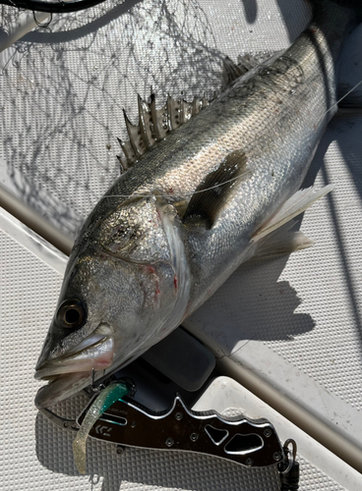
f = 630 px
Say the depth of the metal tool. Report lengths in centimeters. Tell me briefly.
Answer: Depth: 54.7 centimeters.
